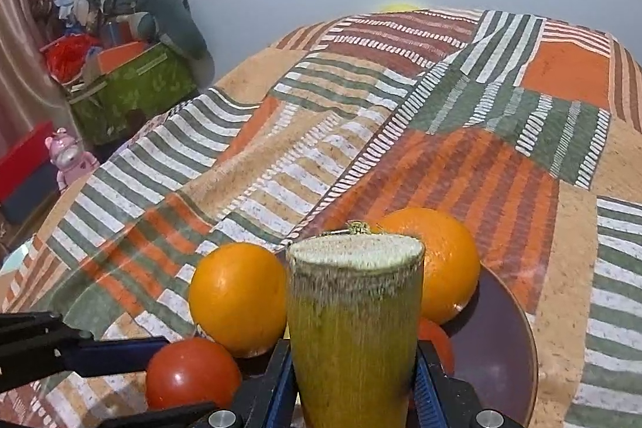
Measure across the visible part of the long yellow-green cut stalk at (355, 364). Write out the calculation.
Physical size ≈ 3.5 cm
Endpoints: (294, 364), (413, 364)
Size in pixels = 413 - 294 = 119 px
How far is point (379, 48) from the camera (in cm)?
42.0
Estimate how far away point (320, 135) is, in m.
0.37
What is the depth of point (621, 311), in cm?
17.7
